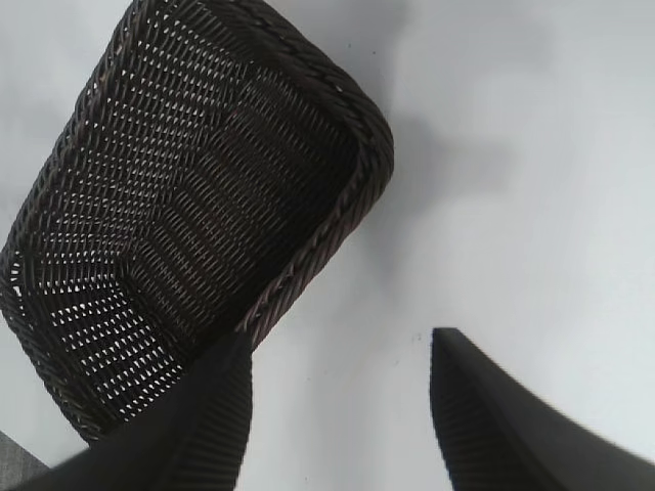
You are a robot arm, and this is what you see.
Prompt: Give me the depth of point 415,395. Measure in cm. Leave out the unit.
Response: 33.9

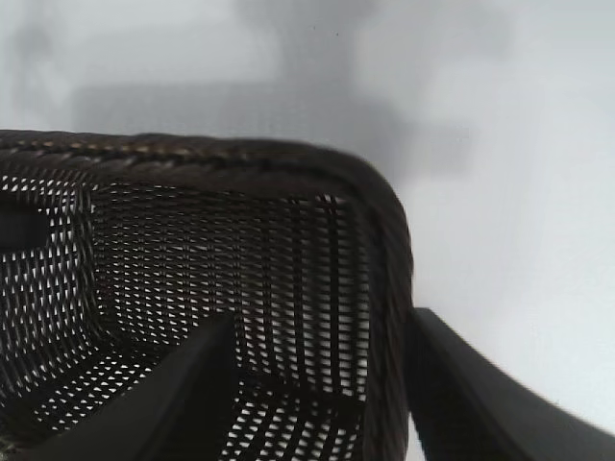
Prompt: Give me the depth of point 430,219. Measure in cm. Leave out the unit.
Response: 30.2

